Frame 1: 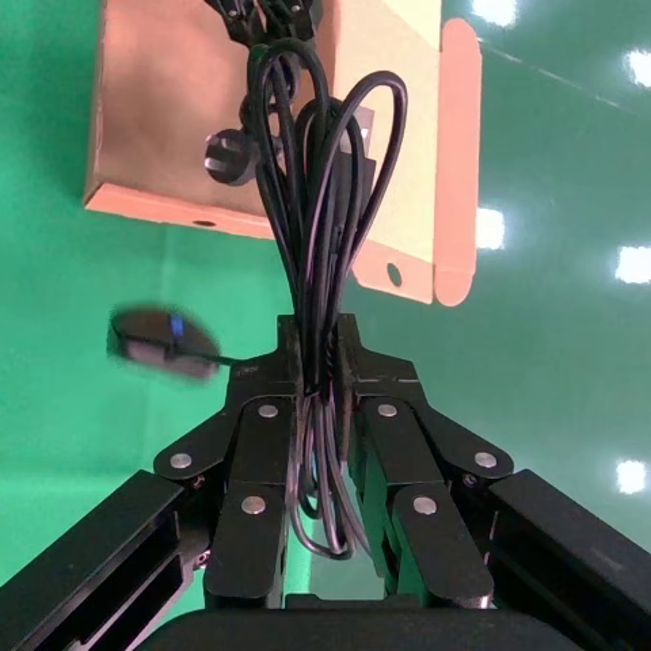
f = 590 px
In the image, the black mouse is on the left.
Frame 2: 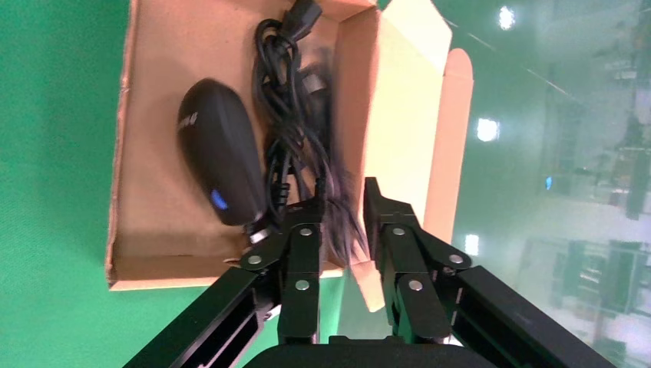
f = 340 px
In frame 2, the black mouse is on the left.
